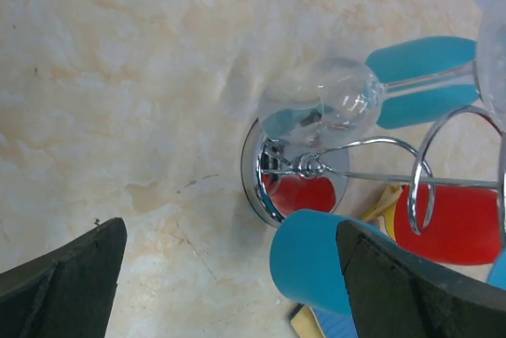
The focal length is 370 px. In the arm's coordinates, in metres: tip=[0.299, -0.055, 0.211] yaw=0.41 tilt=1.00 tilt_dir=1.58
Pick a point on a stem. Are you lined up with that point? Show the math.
Stem: at (463, 75)
Going straight down, the gripper lands at: (118, 208)
Error right in the image: about 0.126 m
Error up in the image: about 0.076 m
Image right, in the arm's axes = (cos(yaw), sin(yaw)) = (cos(0.41), sin(0.41)) = (0.917, 0.399)
Image up, in the arm's axes = (-sin(yaw), cos(yaw)) = (-0.399, 0.917)
Move = error right * image right + error up * image up = 0.126 * (0.917, 0.399) + 0.076 * (-0.399, 0.917) = (0.085, 0.120) m
Target = tip + move = (0.299, -0.055) + (0.085, 0.120) = (0.384, 0.065) m
Distance to move = sqrt(0.085^2 + 0.120^2) = 0.147 m
Lined up (within 0.02 m)? 0.147 >= 0.02, so no
